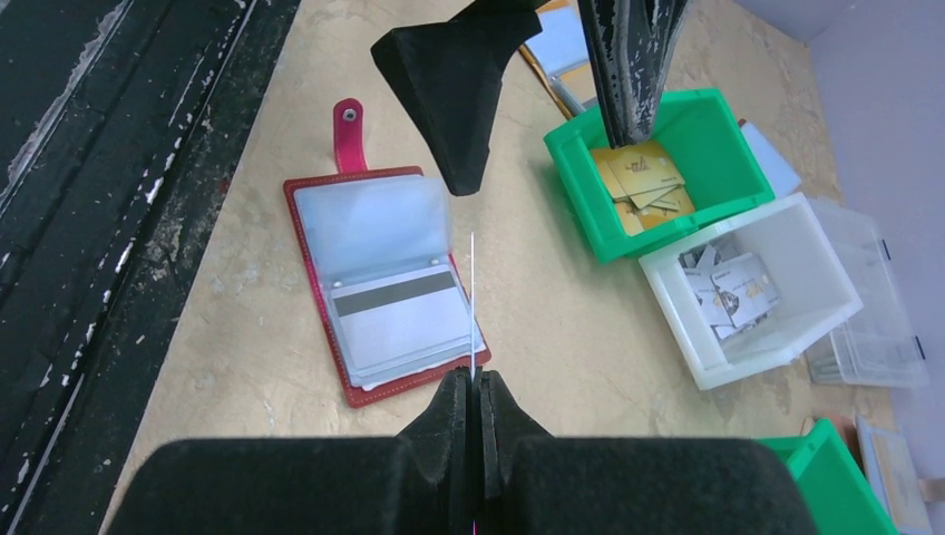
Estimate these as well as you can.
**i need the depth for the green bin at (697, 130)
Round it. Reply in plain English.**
The camera is 0.47 m from the green bin at (697, 130).

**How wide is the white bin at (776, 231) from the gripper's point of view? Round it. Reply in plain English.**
That'd be about 0.12 m.

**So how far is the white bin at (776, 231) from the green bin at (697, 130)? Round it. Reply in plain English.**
roughly 0.13 m

